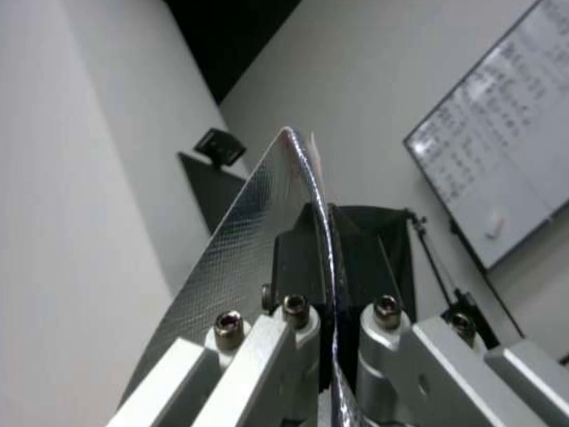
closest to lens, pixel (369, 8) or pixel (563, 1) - Pixel (563, 1).
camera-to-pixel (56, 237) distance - 4 feet.
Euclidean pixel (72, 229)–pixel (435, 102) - 8 feet.
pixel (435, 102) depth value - 8 feet.
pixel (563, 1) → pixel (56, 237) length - 10 feet.
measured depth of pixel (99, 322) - 4 feet.
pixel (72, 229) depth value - 4 feet.
